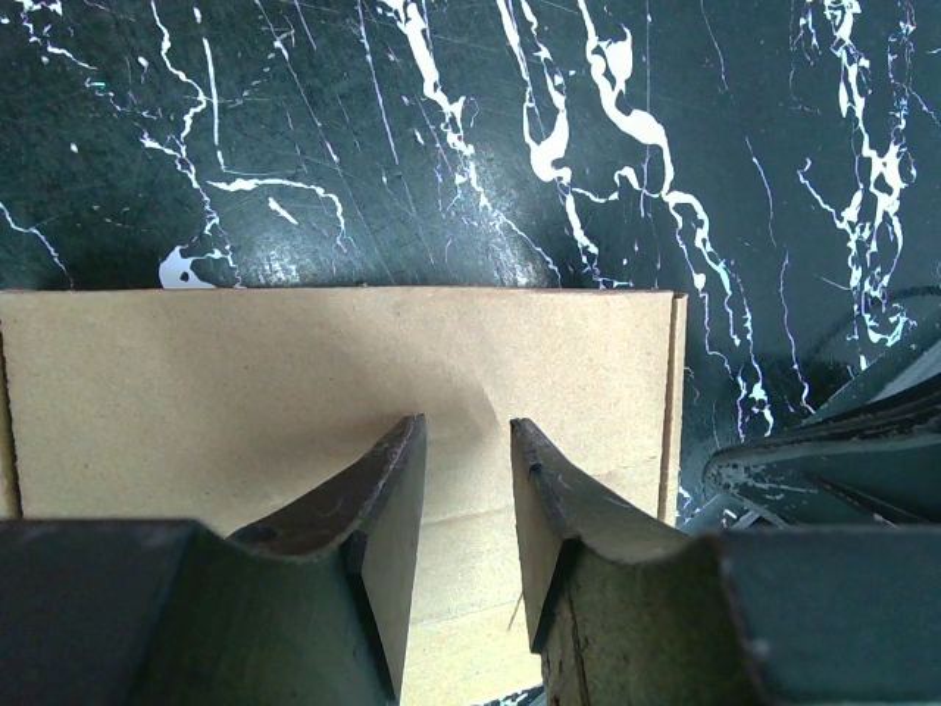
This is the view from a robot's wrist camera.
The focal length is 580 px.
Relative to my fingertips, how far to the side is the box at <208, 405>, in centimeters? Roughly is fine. Left: 6 cm
